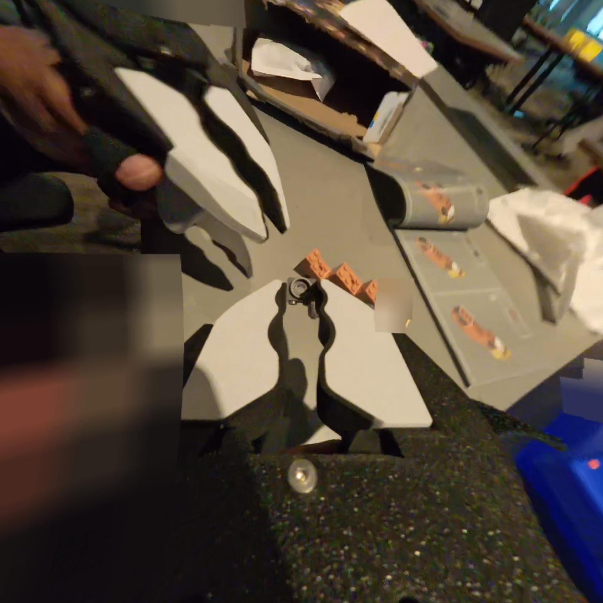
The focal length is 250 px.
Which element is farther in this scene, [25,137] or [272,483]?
[25,137]

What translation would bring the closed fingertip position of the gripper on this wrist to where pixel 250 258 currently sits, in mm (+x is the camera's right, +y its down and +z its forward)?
(-45, -29, 81)

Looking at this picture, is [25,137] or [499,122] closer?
[25,137]

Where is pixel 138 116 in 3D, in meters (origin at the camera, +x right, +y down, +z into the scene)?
(-0.068, -0.077, 0.105)

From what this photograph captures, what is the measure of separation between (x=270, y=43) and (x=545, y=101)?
650.9cm

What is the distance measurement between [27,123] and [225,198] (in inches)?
5.31

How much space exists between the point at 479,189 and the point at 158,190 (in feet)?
1.16

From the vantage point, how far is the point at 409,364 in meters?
0.08

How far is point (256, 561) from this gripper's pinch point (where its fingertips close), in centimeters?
11.6

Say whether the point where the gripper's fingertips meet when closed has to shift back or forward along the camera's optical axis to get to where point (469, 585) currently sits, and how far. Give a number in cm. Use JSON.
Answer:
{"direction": "back", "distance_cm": 10.6}

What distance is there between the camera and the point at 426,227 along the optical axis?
12.22 inches

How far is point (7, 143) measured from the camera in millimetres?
167

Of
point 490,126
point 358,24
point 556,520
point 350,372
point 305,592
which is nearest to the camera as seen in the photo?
point 305,592

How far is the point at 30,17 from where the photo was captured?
13.3 cm

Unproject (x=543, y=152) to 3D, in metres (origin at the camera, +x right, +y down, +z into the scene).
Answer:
(3.098, -1.909, 3.234)

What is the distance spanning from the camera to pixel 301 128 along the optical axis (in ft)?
1.15

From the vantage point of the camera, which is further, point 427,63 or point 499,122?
point 499,122

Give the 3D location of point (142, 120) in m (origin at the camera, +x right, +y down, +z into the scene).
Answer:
(-0.067, -0.076, 0.106)

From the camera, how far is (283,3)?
33.0 centimetres

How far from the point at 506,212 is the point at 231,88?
0.42 m

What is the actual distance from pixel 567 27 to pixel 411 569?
8.39 m

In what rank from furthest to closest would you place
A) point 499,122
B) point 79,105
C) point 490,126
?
1. point 499,122
2. point 490,126
3. point 79,105

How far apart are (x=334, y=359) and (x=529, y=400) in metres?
0.27

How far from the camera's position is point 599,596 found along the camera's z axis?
6.85 inches

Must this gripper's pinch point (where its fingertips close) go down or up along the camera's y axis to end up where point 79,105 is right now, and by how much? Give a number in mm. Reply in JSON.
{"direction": "up", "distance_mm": 77}

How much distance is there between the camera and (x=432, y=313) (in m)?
0.25

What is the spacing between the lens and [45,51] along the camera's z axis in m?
0.13
